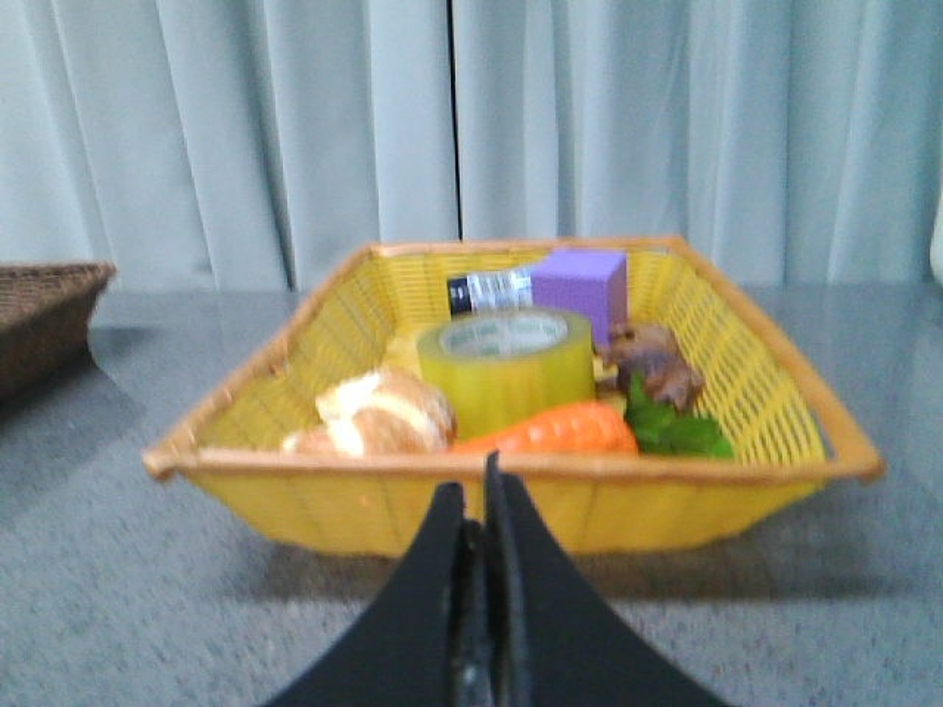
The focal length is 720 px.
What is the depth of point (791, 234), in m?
0.76
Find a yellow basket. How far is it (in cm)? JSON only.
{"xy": [790, 430], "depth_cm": 33.0}
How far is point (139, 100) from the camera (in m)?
0.76
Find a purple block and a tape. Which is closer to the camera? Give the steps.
Purple block: at (581, 280), depth ≈ 53.7 cm
Tape: at (503, 367), depth ≈ 40.6 cm
Depths: 40.6 < 53.7
Closer to the camera: tape
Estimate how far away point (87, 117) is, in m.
0.77
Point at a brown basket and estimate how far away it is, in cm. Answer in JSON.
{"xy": [47, 305], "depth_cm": 54.6}
